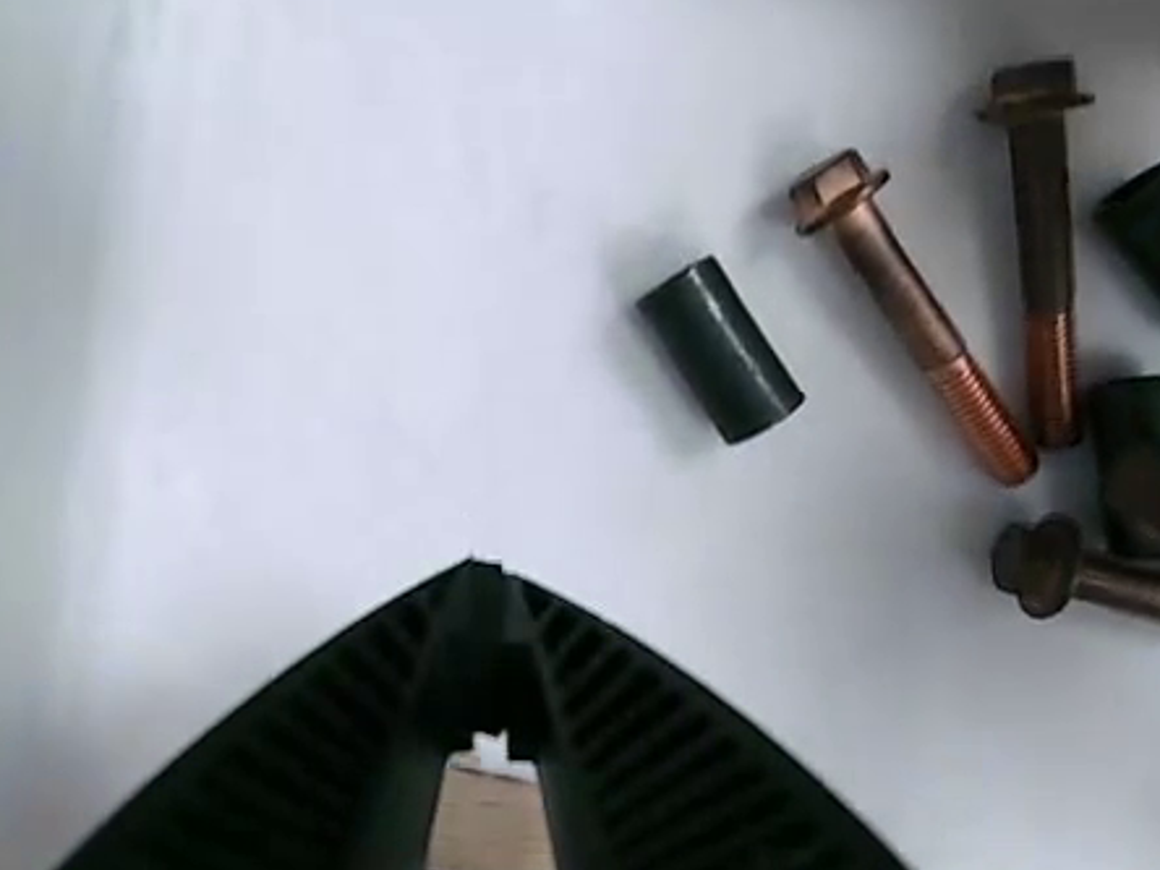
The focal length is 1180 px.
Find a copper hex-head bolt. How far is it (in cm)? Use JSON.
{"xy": [834, 197], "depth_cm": 21.4}
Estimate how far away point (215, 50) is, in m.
0.230
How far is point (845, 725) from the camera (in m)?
0.239
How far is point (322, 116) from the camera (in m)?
0.231
